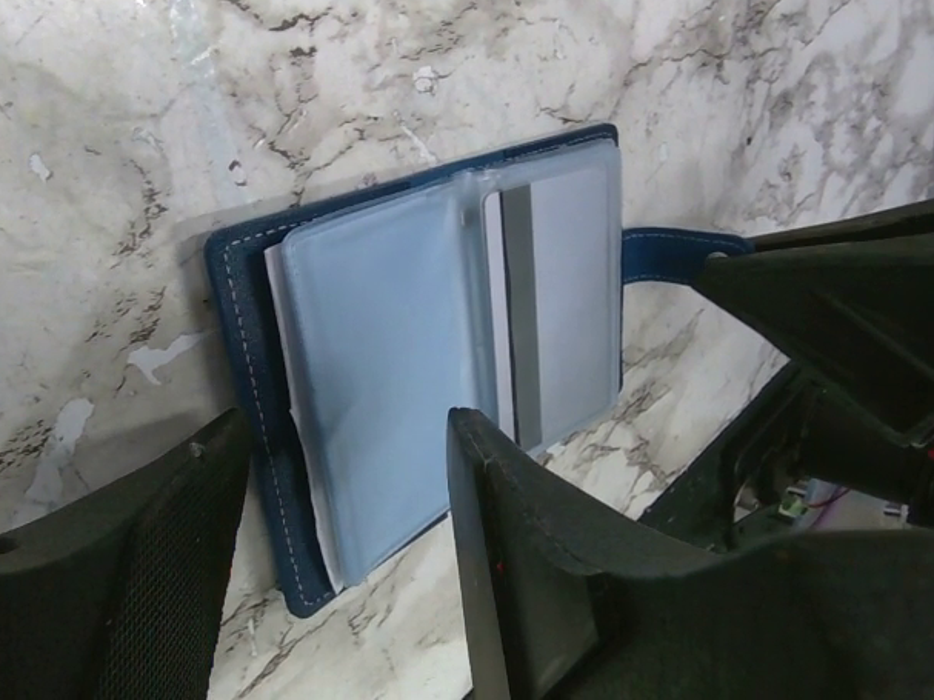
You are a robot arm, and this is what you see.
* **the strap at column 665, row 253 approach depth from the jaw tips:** 9.7 centimeters
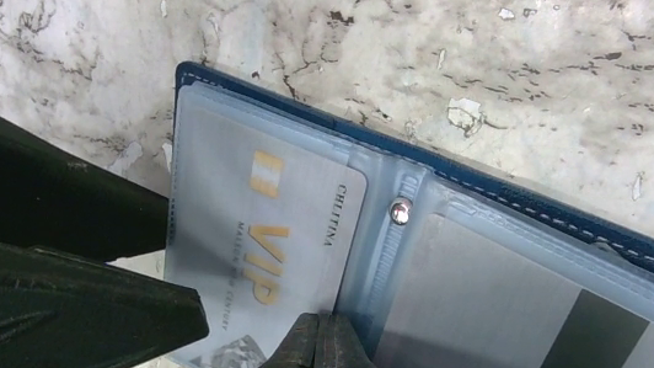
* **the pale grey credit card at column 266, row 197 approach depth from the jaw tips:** 2.3 centimeters
